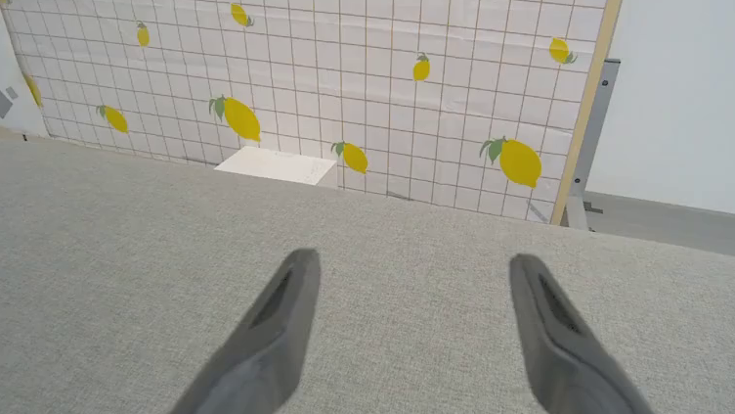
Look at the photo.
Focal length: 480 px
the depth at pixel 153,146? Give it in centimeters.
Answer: 115.1 cm
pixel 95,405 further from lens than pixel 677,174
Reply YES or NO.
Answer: NO
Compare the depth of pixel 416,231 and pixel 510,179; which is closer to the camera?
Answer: pixel 416,231
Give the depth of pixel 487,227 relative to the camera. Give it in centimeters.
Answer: 42.4 cm
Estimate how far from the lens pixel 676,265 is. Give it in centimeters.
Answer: 38.3 cm
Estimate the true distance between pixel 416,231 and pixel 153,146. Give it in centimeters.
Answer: 92.8 cm
